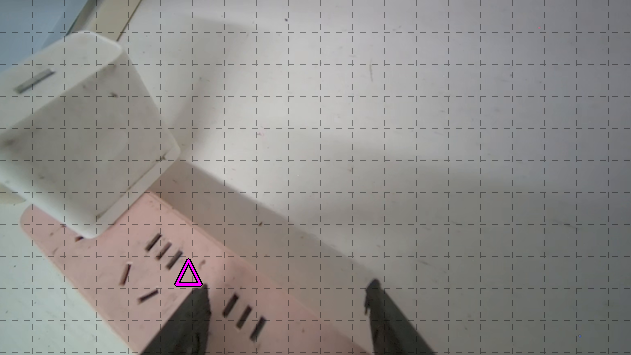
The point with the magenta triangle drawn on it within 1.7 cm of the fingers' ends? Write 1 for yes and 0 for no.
0

